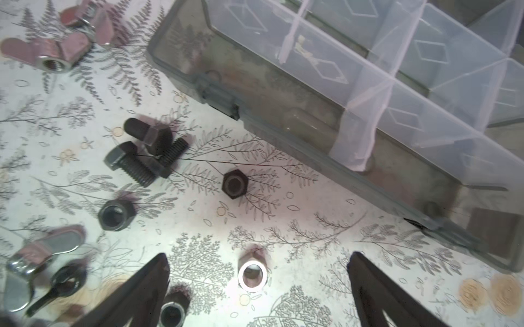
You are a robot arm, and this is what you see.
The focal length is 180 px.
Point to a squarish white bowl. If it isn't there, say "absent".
absent
